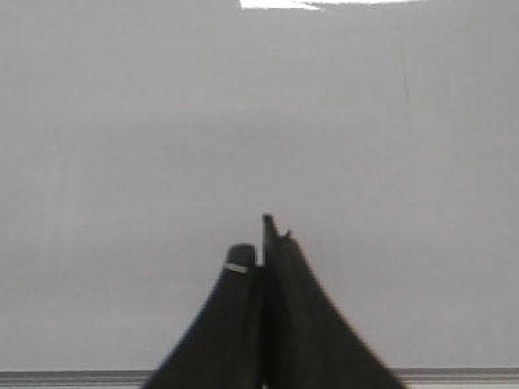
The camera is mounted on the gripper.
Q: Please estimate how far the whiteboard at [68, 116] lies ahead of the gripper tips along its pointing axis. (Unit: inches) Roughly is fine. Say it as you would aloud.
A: nine inches
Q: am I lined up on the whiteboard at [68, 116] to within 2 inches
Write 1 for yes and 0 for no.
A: 0
